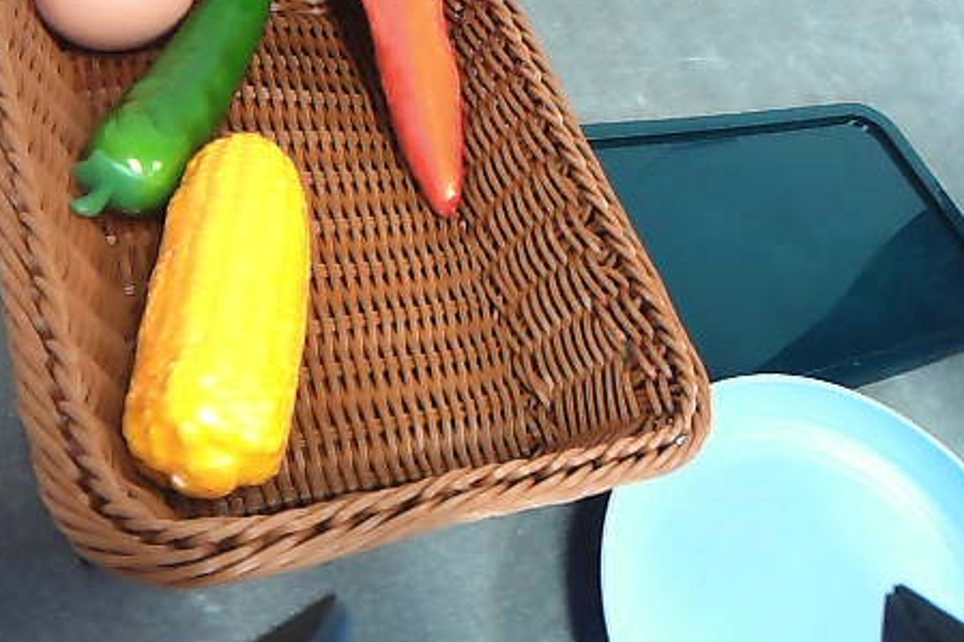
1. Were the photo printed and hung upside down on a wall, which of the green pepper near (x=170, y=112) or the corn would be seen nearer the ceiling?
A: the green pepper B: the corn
B
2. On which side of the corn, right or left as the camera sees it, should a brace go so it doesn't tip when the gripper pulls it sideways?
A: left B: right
B
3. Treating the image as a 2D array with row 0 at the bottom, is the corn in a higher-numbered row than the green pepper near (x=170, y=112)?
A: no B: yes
A
